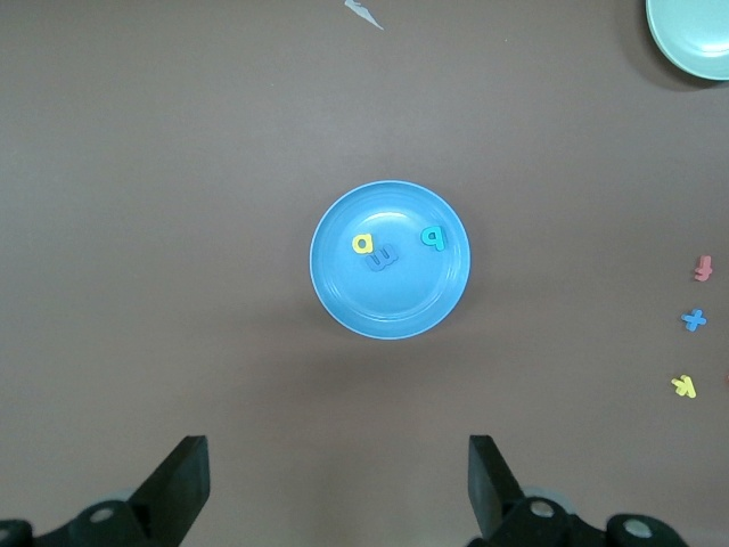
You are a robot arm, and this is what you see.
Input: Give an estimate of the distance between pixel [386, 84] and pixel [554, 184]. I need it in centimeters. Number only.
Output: 24.3
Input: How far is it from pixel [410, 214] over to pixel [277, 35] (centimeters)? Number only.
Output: 26.6
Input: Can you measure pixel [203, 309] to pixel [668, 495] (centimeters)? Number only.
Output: 70.3
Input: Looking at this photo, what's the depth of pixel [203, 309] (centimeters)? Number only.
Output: 57.5
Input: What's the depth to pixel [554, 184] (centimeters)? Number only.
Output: 55.6
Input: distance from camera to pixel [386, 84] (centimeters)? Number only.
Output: 53.4
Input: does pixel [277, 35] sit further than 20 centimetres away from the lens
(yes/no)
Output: Yes.
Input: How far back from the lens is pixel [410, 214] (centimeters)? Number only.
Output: 55.4
